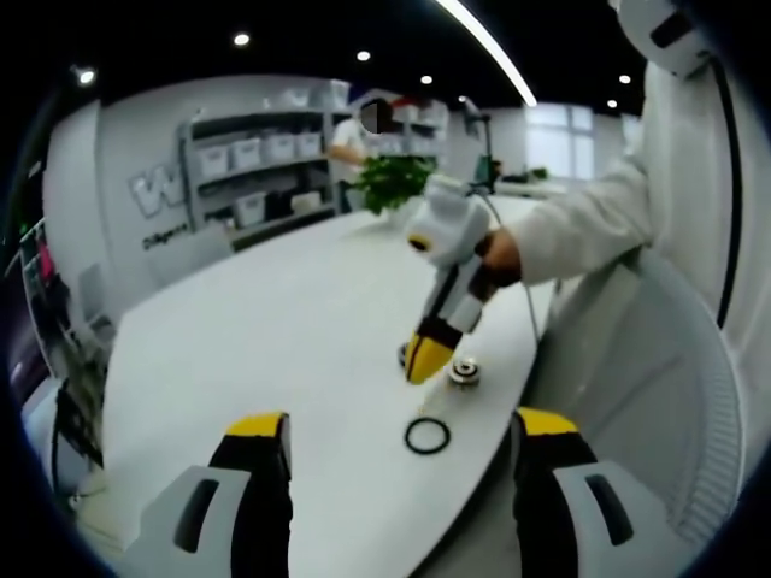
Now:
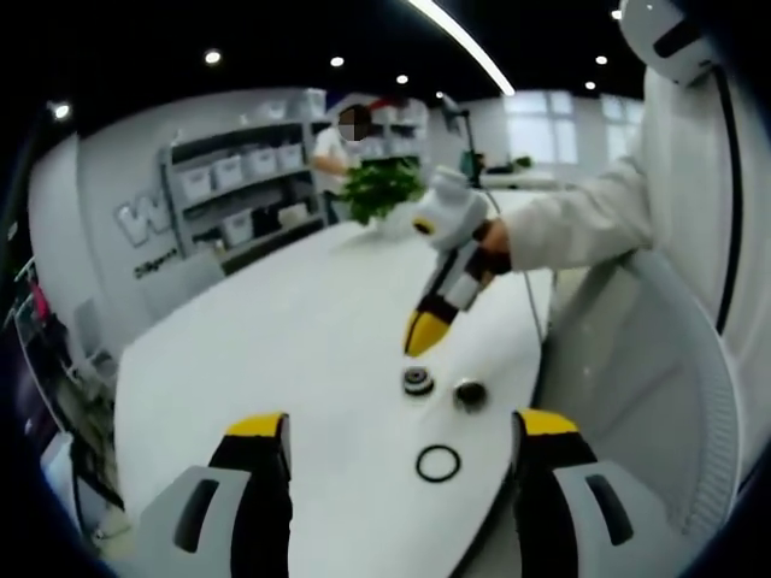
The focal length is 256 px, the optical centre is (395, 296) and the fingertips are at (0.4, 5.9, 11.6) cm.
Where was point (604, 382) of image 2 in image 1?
[601, 375]
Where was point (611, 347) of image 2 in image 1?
[608, 340]
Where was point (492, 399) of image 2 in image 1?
[485, 381]
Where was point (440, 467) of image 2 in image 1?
[429, 440]
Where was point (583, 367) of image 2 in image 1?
[579, 361]
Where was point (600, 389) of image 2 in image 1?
[597, 382]
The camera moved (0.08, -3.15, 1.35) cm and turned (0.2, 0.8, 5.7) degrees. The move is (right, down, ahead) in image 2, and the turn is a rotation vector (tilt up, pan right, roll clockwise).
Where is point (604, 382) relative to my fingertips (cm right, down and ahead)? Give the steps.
In image 1: (601, 375)
Lens distortion: too large to triangulate
Depth by eye: about 18.6 cm
Right of the camera: about 21.3 cm
Down from the camera: about 8.8 cm
Offset = (right, down, depth) - fingertips = (21.3, 8.8, 18.6) - (0.4, 5.9, 11.6) = (20.9, 2.9, 7.0) cm
Would closing now pinch that exact spot? no
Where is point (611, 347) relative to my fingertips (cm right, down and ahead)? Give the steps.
In image 1: (608, 340)
Lens distortion: too large to triangulate
Depth by eye: about 19.9 cm
Right of the camera: about 23.3 cm
Down from the camera: about 5.5 cm
Offset = (right, down, depth) - fingertips = (23.3, 5.5, 19.9) - (0.4, 5.9, 11.6) = (22.9, -0.4, 8.3) cm
Would closing now pinch that exact spot? no
